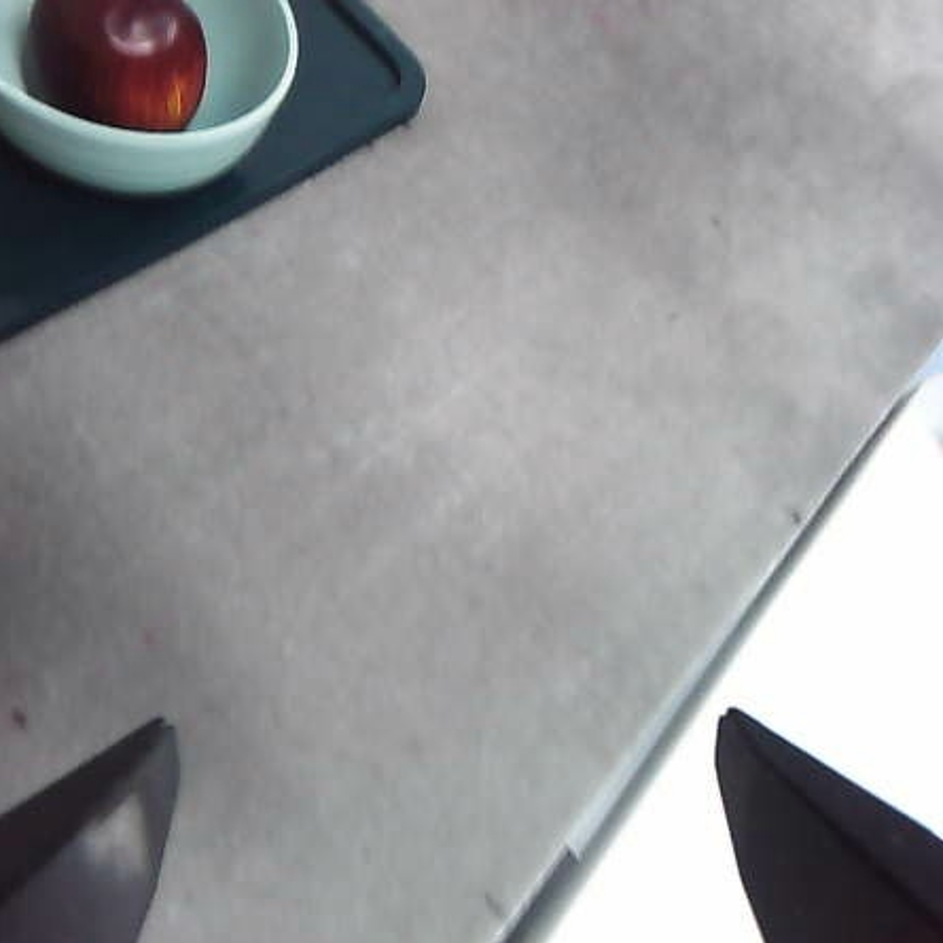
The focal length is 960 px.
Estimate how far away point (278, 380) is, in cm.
36.2
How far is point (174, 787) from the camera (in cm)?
12.2
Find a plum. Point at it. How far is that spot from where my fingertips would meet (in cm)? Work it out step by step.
Where the fingertips would meet: at (458, 741), depth ≈ 12.3 cm
Plum: at (119, 56), depth ≈ 32.9 cm
Ahead = object depth - fingertip depth = 32.9 - 12.3 = 20.6 cm
Right of the fingertips ≈ -11.3 cm
Down from the fingertips ≈ -18.4 cm
Distance = √(ahead² + right² + down²) = √(20.6² + (-11.3)² + (-18.4)²) = 29.8 cm
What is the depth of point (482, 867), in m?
0.32
